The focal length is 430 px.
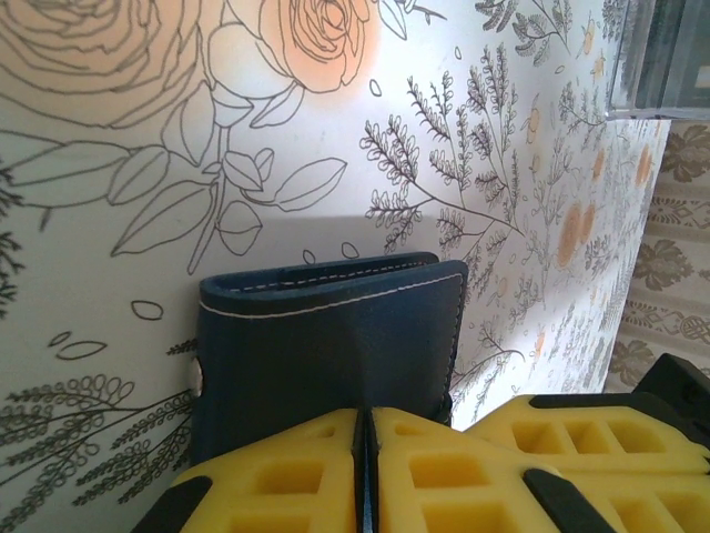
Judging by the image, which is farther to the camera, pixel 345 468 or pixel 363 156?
pixel 363 156

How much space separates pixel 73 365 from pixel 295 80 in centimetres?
5.9

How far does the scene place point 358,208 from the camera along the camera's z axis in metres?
0.102

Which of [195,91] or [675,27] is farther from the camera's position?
[675,27]

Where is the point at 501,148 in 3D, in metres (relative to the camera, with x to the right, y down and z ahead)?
(0.052, -0.043, 0.155)

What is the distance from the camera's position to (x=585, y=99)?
21.9cm

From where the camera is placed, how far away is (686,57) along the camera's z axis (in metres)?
0.236

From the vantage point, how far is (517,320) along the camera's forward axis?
0.215 m

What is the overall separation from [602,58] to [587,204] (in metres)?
0.086

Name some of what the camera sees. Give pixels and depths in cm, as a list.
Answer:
- card holder (333, 333): 8.1 cm

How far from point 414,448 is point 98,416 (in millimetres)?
49

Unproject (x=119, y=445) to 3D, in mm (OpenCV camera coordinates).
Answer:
(-39, 29, 69)

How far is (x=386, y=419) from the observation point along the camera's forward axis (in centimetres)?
8.1

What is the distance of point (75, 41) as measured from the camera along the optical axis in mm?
53

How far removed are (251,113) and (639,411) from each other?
0.117m

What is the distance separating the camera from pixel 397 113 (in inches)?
4.12

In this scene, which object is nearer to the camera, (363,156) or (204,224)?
(204,224)

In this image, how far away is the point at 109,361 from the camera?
0.065m
